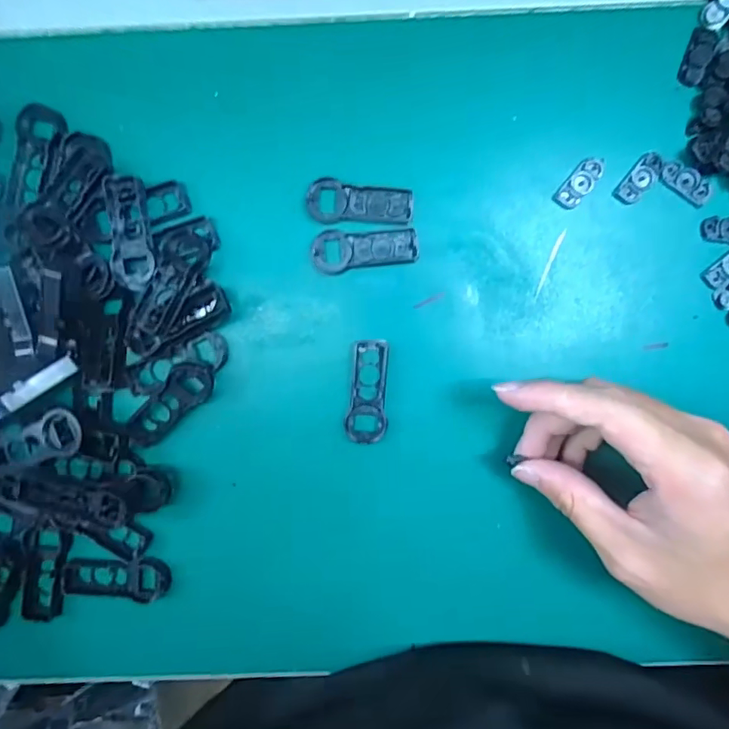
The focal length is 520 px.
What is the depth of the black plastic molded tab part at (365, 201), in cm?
26.7
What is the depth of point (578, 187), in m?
0.265
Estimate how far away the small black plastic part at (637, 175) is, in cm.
26.7
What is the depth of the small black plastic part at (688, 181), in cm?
26.6
